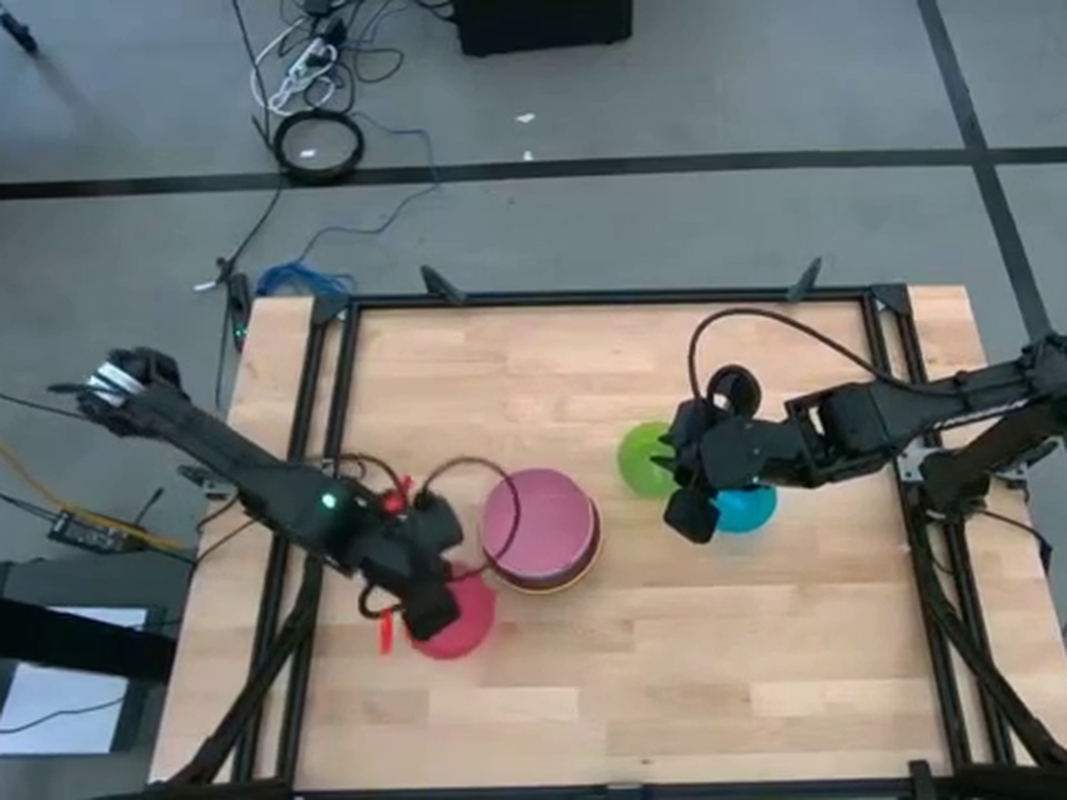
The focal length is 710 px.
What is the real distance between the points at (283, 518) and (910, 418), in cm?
57.7
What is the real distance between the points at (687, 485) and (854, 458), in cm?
18.3
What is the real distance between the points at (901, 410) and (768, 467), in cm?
13.1
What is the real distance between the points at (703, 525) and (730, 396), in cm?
13.9
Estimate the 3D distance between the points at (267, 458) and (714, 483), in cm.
44.3
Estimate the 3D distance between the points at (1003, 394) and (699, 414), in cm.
27.1
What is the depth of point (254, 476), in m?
0.668
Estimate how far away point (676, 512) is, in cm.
71.0
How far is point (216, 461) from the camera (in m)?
0.662
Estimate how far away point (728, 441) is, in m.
0.623
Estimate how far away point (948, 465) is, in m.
0.900
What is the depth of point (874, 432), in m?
0.613
